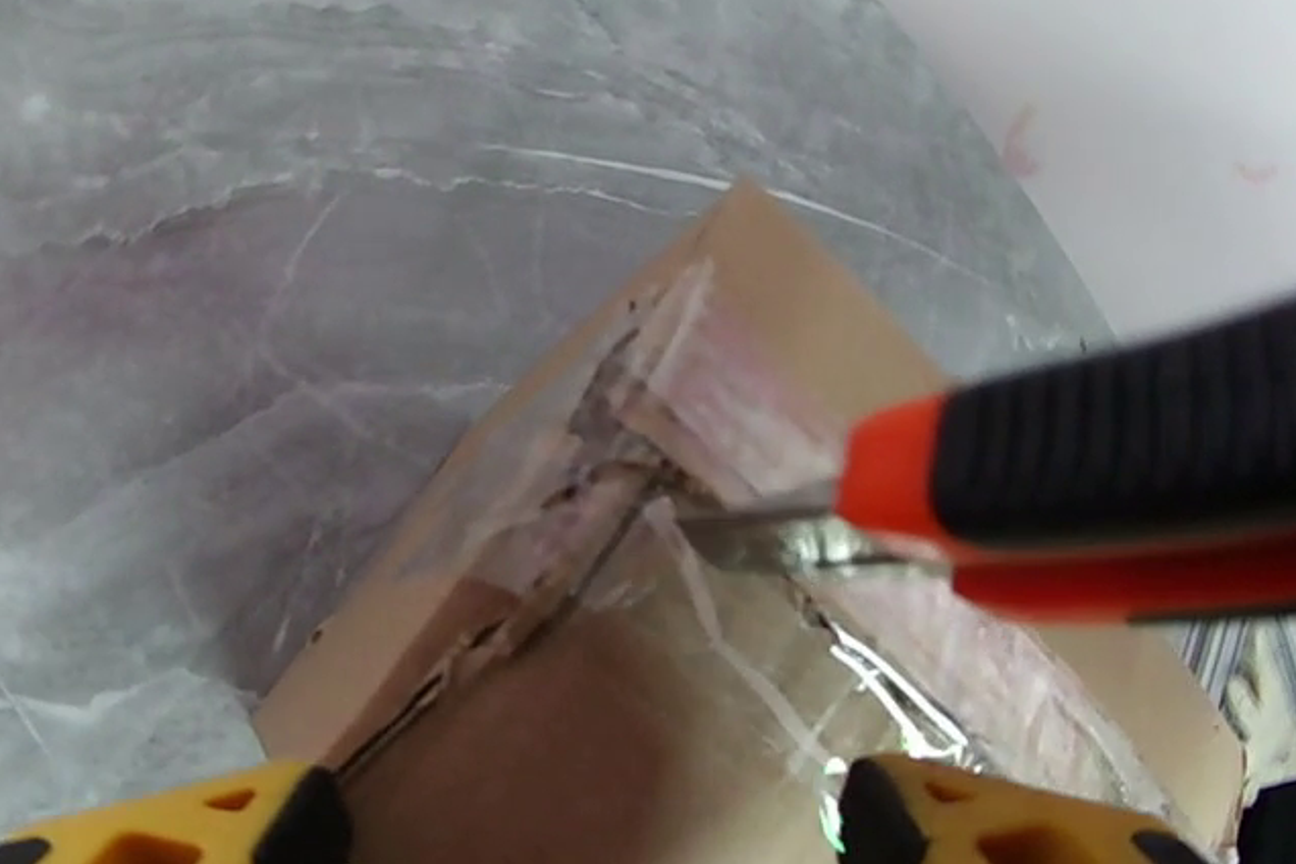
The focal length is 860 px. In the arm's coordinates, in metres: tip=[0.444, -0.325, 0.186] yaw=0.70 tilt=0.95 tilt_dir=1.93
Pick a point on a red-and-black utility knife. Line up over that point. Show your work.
Red-and-black utility knife: pixel (1235, 467)
Spot straight below the gripper: (582, 792)
Error right in the picture ≈ 0.002 m
Error up in the picture ≈ 0.019 m
Picture right, in the arm's axes = (cos(yaw), sin(yaw)) = (cos(0.70), sin(0.70)) = (0.765, 0.644)
Picture up, in the arm's axes = (-sin(yaw), cos(yaw)) = (-0.644, 0.765)
Move = error right × picture right + error up × picture up = 0.002 × (0.765, 0.644) + 0.019 × (-0.644, 0.765) = (-0.011, 0.016) m
Target = tip + move = (0.444, -0.325) + (-0.011, 0.016) = (0.433, -0.309) m
Length of the move = √((-0.011)² + 0.016²) = 0.019 m
Lined up already (within 0.02 m)? 0.019 < 0.02, so yes
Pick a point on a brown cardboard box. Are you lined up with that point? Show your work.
Brown cardboard box: pixel (589, 734)
Spot straight below the gripper: (582, 792)
Error right in the picture ≈ 0.001 m
Error up in the picture ≈ 0.007 m
Picture right, in the arm's axes = (cos(yaw), sin(yaw)) = (cos(0.70), sin(0.70)) = (0.765, 0.644)
Picture up, in the arm's axes = (-sin(yaw), cos(yaw)) = (-0.644, 0.765)
Move = error right × picture right + error up × picture up = 0.001 × (0.765, 0.644) + 0.007 × (-0.644, 0.765) = (-0.004, 0.006) m
Target = tip + move = (0.444, -0.325) + (-0.004, 0.006) = (0.440, -0.319) m
Length of the move = √((-0.004)² + 0.006²) = 0.007 m
Lined up (within 0.02 m)? 0.007 < 0.02, so yes
